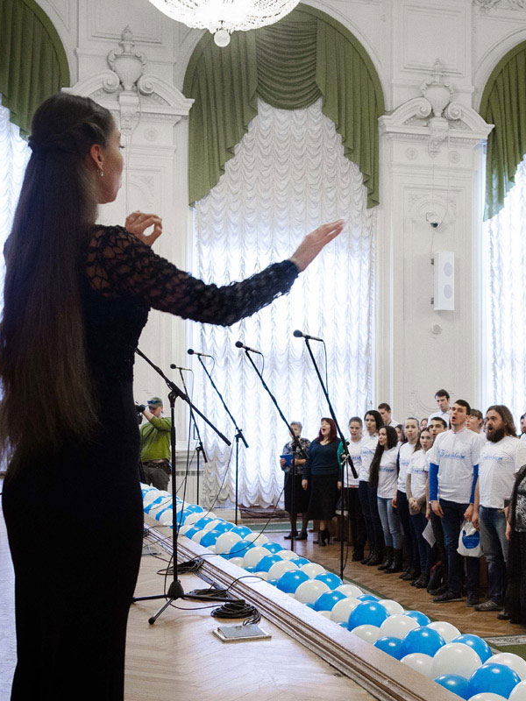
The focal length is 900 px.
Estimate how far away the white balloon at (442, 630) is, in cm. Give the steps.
Edge pixels: (432, 622), (454, 640)
Physical size ≈ 12.3 cm
Size in pixels = √((454 - 432)² + (640 - 622)²) = 28 px
Depth = focal length × physical size / size in pixels = 900 × 12.3 / 28 = 395.4 cm
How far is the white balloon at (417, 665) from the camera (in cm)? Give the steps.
Edge pixels: (401, 658), (432, 676)
Physical size ≈ 13.2 cm
Size in pixels = √((432 - 401)² + (676 - 658)²) = 36 px
Depth = focal length × physical size / size in pixels = 900 × 13.2 / 36 = 330.0 cm
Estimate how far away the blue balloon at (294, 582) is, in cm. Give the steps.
Edge pixels: (281, 590), (302, 570)
Physical size ≈ 15.4 cm
Size in pixels = √((302 - 281)² + (590 - 570)²) = 29 px
Depth = focal length × physical size / size in pixels = 900 × 15.4 / 29 = 477.9 cm
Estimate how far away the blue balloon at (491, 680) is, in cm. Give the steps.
Edge pixels: (468, 680), (520, 680)
Physical size ≈ 17.9 cm
Size in pixels = 520 - 468 = 52 px
Depth = focal length × physical size / size in pixels = 900 × 17.9 / 52 = 309.8 cm
